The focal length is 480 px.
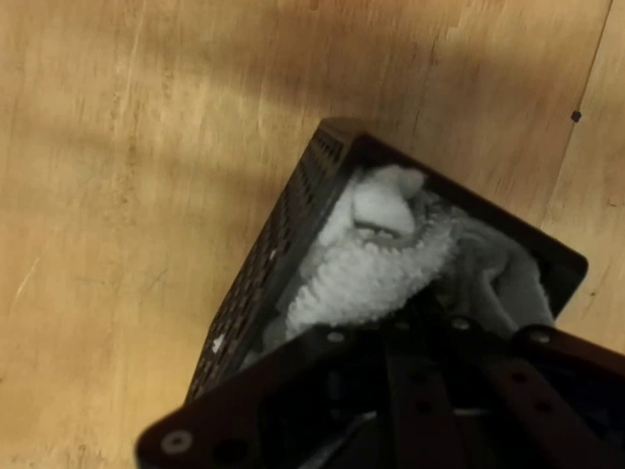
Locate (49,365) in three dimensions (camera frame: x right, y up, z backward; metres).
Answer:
(-0.157, -0.078, -0.286)

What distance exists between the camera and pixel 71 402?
0.293 meters

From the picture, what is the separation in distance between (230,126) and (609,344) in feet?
0.883

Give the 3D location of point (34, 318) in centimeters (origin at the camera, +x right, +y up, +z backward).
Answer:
(-16.1, -4.9, -27.8)

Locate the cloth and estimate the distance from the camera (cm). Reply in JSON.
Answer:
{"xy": [368, 273], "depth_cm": 12.5}

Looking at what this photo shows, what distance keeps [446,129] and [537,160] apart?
56 mm

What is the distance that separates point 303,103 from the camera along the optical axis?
25.6 cm

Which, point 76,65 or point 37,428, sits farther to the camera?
point 37,428

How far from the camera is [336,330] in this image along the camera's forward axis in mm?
119

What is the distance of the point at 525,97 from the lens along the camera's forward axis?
0.260 m

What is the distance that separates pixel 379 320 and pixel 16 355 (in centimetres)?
25.4

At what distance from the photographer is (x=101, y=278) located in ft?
0.900

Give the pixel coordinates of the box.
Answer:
[270, 254]

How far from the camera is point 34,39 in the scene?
242 millimetres

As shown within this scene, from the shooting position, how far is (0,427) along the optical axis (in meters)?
0.295

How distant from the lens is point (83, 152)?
256 millimetres

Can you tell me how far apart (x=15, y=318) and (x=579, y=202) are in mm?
334

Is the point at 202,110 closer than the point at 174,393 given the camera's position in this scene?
Yes
